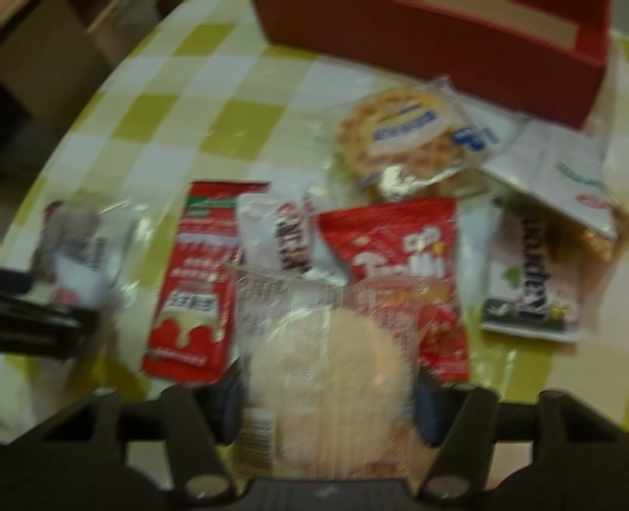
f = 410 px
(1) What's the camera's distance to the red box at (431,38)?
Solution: 250 mm
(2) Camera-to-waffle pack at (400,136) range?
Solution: 240 mm
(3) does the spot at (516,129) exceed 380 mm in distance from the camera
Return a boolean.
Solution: false
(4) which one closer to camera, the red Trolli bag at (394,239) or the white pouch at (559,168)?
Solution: the white pouch
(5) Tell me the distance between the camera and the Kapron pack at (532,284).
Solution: 197 mm
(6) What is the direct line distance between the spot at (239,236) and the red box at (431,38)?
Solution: 190 mm
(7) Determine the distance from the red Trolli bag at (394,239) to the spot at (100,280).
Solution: 199 mm
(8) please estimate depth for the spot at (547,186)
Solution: 168 mm
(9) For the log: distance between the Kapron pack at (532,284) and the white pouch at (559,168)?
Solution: 64 mm
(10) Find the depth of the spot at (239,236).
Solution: 247 mm
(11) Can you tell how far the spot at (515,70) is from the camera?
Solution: 232 mm
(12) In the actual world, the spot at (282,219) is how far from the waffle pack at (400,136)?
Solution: 88 mm
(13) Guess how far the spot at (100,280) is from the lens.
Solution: 259 mm
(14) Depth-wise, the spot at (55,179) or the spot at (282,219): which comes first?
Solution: the spot at (282,219)
